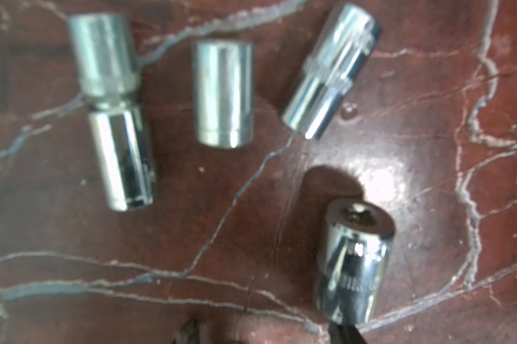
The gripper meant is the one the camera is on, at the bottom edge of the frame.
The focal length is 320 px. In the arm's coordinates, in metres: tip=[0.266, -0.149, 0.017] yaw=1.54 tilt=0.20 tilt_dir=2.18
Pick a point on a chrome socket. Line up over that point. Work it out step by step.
Chrome socket: pixel (350, 32)
Going straight down, the gripper lands at: (265, 322)
Error right in the picture ≈ 0.015 m
Error up in the picture ≈ 0.079 m
Picture right, in the arm's axes = (cos(yaw), sin(yaw)) = (cos(1.54), sin(1.54)) = (0.031, 1.000)
Picture up, in the arm's axes = (-sin(yaw), cos(yaw)) = (-1.000, 0.031)
Move = error right × picture right + error up × picture up = 0.015 × (0.031, 1.000) + 0.079 × (-1.000, 0.031) = (-0.079, 0.017) m
Target = tip + move = (0.266, -0.149) + (-0.079, 0.017) = (0.187, -0.132) m
Distance to move = √((-0.079)² + 0.017²) = 0.081 m
Lined up already (within 0.02 m)? 0.081 ≥ 0.02, so no
